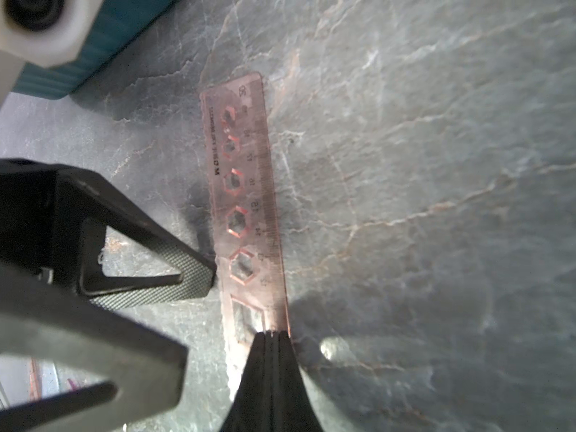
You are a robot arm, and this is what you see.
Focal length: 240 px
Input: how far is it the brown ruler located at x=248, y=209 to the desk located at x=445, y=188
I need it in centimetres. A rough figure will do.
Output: 7 cm
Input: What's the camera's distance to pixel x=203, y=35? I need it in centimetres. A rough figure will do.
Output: 12 cm
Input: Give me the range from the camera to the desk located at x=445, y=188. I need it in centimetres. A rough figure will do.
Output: 8 cm
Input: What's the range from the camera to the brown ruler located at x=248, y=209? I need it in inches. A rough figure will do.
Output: 4 in
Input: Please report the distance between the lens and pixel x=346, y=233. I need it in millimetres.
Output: 92 mm
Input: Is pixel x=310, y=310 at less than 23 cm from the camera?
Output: yes
